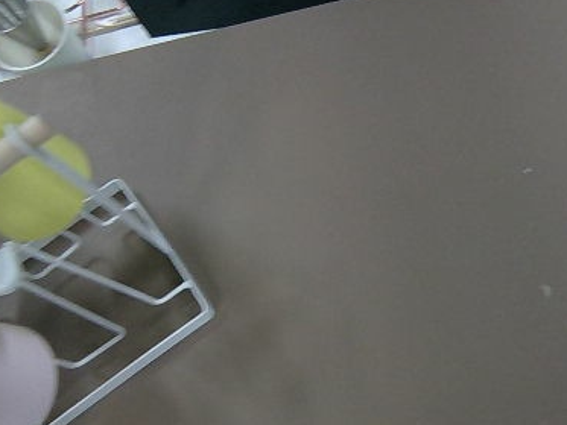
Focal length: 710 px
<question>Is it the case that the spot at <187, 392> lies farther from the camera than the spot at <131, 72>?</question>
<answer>no</answer>
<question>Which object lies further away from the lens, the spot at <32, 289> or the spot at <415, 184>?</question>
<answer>spot at <415, 184></answer>
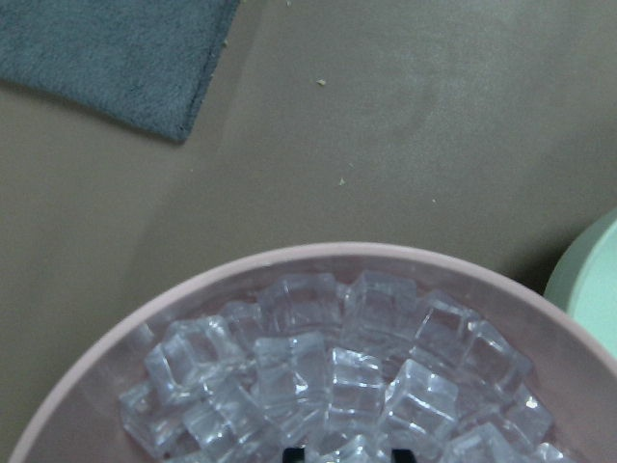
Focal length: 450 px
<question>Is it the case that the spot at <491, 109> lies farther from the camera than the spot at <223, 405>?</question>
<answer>yes</answer>
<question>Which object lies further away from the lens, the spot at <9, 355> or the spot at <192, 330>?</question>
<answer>spot at <9, 355></answer>
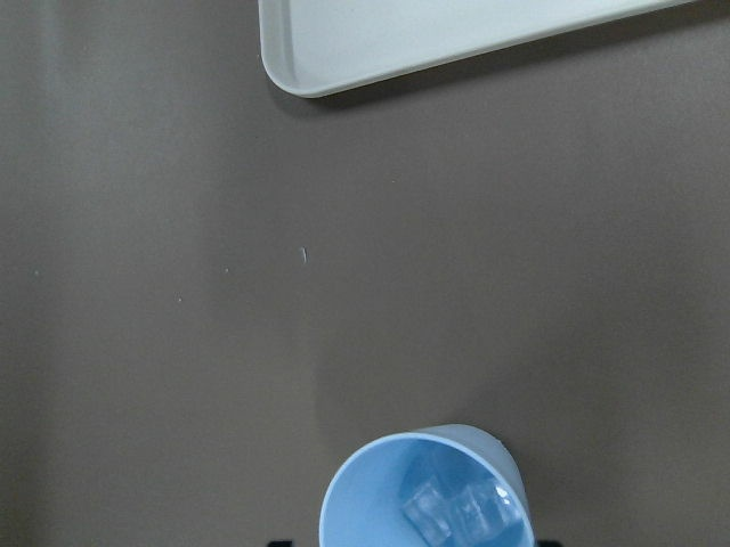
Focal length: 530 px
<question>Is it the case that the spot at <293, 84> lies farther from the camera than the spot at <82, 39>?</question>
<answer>no</answer>
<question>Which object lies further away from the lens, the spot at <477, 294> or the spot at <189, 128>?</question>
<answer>spot at <189, 128></answer>
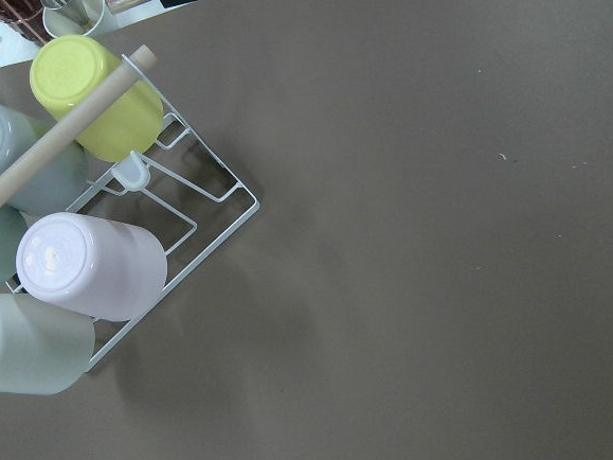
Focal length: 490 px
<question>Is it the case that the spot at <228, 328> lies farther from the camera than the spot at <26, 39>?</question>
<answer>no</answer>
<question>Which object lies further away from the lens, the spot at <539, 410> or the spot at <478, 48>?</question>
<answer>spot at <478, 48></answer>
